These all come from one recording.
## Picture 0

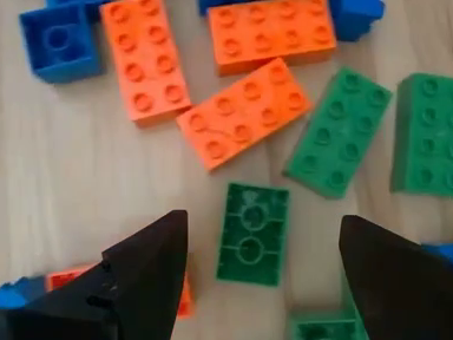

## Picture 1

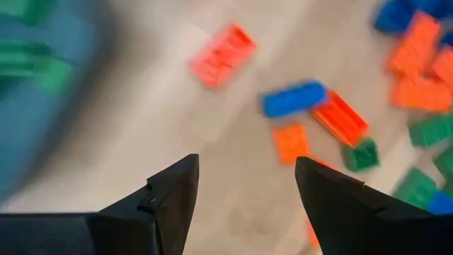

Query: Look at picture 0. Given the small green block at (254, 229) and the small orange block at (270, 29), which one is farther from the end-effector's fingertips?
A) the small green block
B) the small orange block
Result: B) the small orange block
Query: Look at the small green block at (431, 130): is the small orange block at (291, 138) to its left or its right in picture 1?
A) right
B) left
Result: B) left
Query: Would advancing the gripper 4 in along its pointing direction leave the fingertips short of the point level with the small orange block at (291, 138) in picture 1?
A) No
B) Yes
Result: B) Yes
